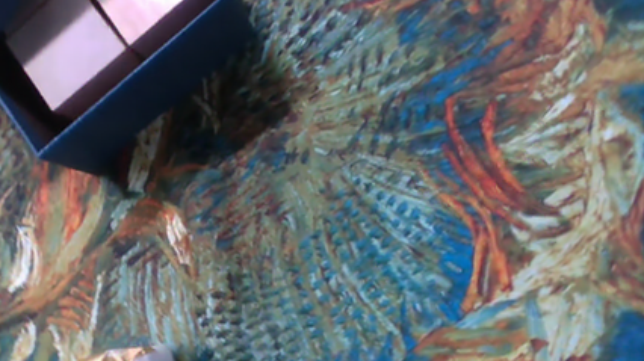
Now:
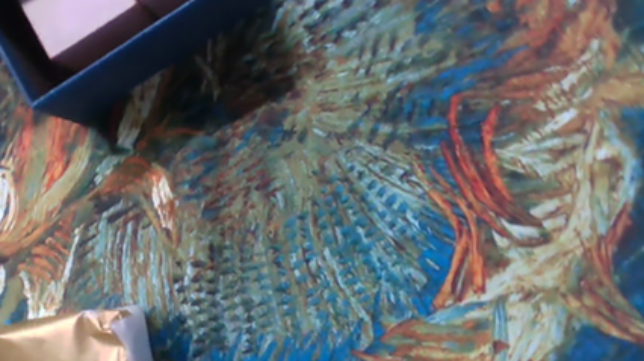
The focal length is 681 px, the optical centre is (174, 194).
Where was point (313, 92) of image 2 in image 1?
[309, 114]
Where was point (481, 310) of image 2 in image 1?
[512, 308]
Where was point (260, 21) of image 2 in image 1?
[250, 55]
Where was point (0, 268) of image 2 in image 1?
[30, 323]
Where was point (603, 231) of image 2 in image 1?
[625, 211]
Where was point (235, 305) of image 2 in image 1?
[261, 334]
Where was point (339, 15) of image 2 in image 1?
[324, 38]
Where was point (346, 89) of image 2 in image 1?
[341, 106]
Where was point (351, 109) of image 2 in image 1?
[348, 124]
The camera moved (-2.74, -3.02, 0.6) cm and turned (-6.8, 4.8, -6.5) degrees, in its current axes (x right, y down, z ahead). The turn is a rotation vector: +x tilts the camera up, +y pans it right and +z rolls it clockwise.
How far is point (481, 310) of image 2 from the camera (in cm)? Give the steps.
In image 1: (512, 308)
Lens distortion: small
With the camera's turn undone = (512, 308) rotated by (6.8, -4.8, 6.5) degrees = (429, 256)
Parallax in y = 256 - 310 = -54 px
Pixels from centre = 256 - 194 = 62 px
Depth = (focal length * move down - pixels from centre * move ahead) / parallax = (681 * (-3.02) - 62 * 0.6) / (-54) = (-2056.62 - 37.2) / (-54) = -2093.82 / (-54) = 38.8 cm
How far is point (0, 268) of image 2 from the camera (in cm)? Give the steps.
In image 1: (30, 323)
Lens distortion: small
With the camera's turn undone = (30, 323) rotated by (6.8, -4.8, 6.5) degrees = (-38, 222)
Parallax in y = 222 - 268 = -46 px
Pixels from centre = 222 - 194 = 28 px
Depth = (focal length * move down - pixels from centre * move ahead) / parallax = (681 * (-3.02) - 28 * 0.6) / (-46) = (-2056.62 - 16.8) / (-46) = -2073.42 / (-46) = 45.1 cm
